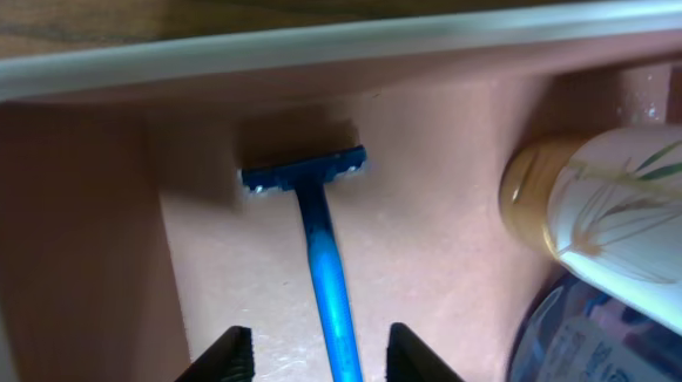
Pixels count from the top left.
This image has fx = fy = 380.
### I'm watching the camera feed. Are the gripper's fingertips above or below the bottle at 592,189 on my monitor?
Below

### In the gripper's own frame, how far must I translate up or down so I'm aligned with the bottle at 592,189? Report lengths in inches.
Up 1.2 in

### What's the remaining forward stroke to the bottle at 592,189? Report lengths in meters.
Roughly 0.025 m

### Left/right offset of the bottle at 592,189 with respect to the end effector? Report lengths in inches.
Right 3.1 in

